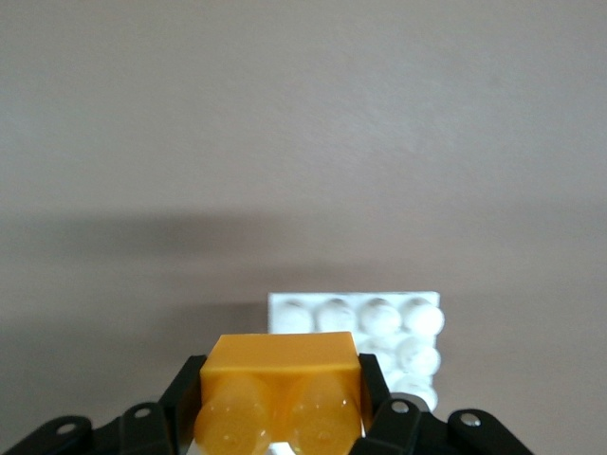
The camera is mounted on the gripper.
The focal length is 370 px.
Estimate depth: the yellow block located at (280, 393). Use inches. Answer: 5.4 in
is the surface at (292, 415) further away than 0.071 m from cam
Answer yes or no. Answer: yes
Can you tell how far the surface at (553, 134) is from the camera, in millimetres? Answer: 276 mm
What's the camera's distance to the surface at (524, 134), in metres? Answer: 0.274 m
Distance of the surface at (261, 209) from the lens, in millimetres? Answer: 264 mm
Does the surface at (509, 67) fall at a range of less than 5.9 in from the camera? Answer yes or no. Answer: no
